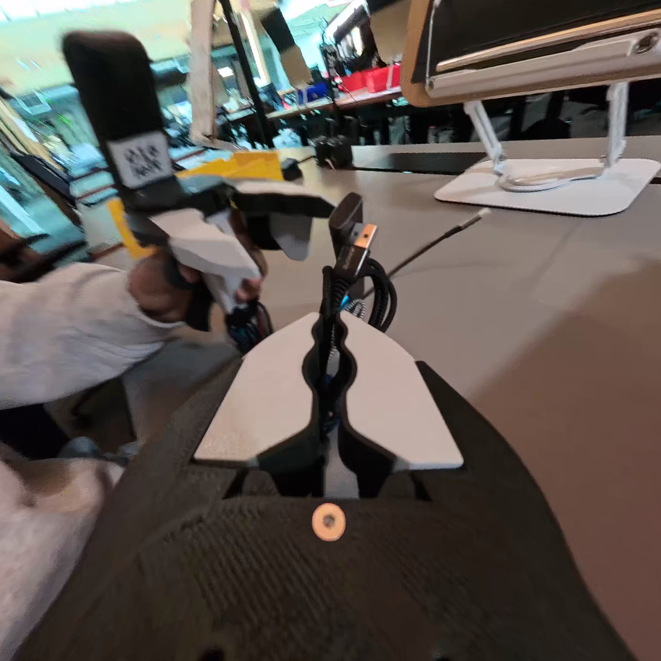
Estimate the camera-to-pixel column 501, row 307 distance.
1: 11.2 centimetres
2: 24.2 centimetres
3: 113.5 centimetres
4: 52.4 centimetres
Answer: 2
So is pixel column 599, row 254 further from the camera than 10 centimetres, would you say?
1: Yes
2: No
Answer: 1
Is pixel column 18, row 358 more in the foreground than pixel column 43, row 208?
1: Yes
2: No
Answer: 1
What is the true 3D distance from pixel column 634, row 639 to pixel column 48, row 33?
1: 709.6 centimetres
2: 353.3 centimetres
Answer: 1
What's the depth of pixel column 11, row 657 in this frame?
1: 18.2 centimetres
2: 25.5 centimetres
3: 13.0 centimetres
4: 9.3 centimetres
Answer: 3
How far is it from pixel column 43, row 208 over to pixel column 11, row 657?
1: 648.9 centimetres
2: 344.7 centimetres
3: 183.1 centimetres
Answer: 1
